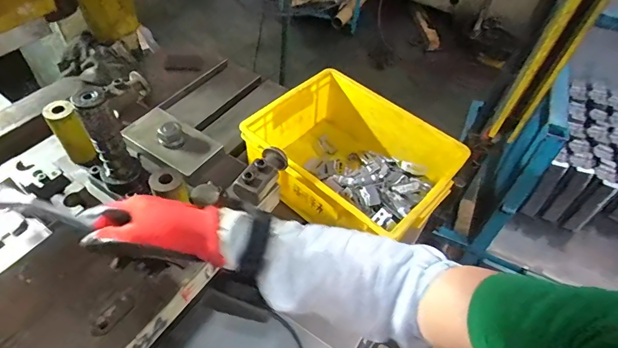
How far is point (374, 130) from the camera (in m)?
0.672
